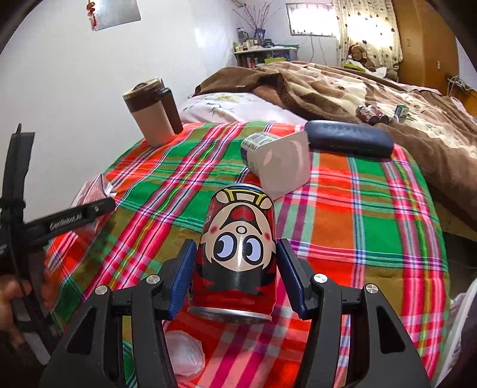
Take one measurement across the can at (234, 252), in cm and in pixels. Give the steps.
True size ≈ 4.5 cm
Opposite edges: (198, 248), (275, 258)
Size in the image = √((275 - 198)² + (258 - 248)²) = 78 px
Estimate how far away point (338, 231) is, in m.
0.143
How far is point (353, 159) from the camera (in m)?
0.205
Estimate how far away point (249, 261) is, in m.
0.088
